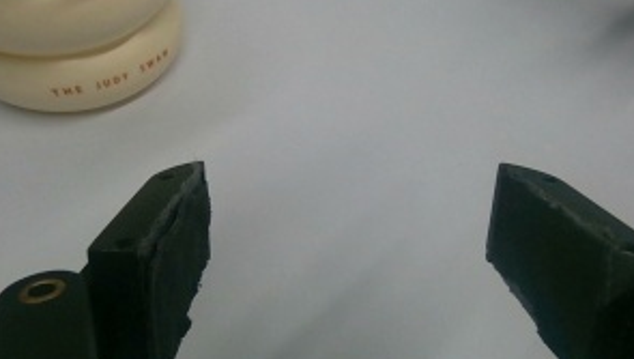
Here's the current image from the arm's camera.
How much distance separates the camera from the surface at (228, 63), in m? 0.245 metres from the camera.
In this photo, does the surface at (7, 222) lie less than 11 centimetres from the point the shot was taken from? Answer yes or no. No.
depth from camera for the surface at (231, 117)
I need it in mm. Looks like 224 millimetres.
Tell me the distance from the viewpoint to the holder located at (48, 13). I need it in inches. Depth: 6.5 inches.
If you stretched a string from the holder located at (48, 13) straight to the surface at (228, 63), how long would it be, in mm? I'd say 95 millimetres.
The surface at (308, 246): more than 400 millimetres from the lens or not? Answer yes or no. No.
